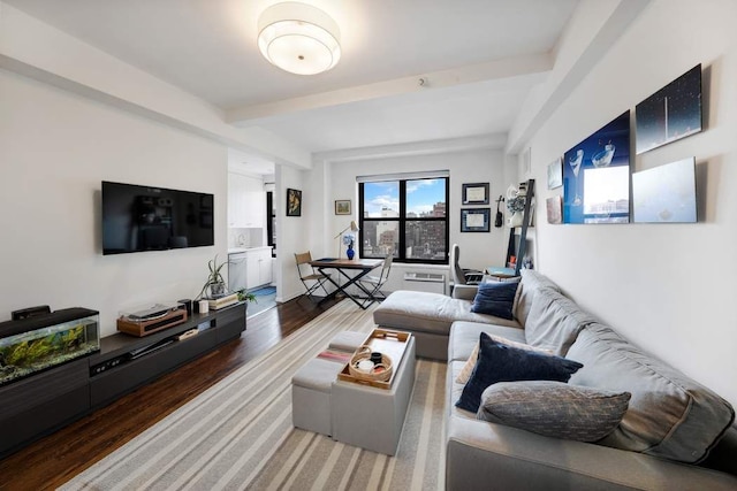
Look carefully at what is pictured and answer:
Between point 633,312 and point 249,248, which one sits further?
point 249,248

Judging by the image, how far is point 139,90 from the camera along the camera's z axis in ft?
8.09

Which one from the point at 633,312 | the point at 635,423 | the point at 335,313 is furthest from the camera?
the point at 335,313

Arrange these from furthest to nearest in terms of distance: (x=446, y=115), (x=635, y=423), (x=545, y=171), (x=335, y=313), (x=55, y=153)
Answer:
1. (x=335, y=313)
2. (x=446, y=115)
3. (x=545, y=171)
4. (x=55, y=153)
5. (x=635, y=423)

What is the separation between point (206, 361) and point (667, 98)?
360 centimetres

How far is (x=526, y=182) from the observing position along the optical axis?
3.45 m

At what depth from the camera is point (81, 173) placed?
7.63ft

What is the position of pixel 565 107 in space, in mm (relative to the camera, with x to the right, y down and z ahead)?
(1571, -1099, 2273)

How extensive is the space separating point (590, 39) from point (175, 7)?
2.43 m

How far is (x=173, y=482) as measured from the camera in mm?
1439

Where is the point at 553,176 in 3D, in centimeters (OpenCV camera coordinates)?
(160, -60, 248)

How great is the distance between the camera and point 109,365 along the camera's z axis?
2.10m

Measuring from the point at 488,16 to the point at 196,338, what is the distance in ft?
11.5

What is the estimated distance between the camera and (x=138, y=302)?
2762 millimetres

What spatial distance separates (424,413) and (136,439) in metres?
1.81

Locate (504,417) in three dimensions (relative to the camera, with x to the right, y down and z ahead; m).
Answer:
(0.49, 0.62, 1.03)

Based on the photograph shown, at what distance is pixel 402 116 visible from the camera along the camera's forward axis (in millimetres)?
3494

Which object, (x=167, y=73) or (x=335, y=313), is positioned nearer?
(x=167, y=73)

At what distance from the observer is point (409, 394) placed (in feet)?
6.81

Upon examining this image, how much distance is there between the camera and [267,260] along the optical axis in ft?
20.2

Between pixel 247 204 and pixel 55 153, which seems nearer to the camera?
pixel 55 153

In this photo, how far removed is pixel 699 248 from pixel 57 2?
3517 mm

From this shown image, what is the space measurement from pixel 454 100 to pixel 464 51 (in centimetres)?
91
